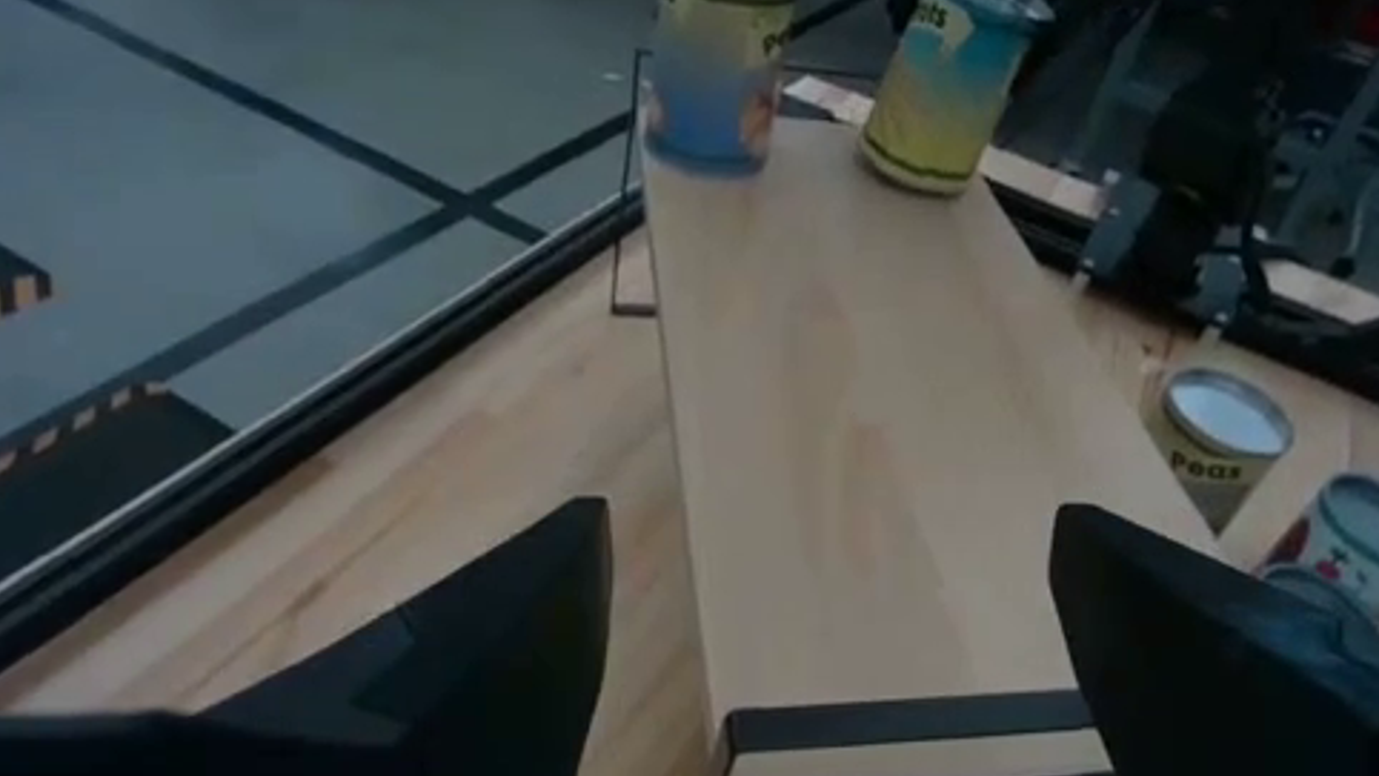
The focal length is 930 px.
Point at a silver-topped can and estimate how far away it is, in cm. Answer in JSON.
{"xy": [1223, 430], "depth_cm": 47.5}
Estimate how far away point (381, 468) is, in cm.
48.0
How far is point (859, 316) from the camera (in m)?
0.406
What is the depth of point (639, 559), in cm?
46.7
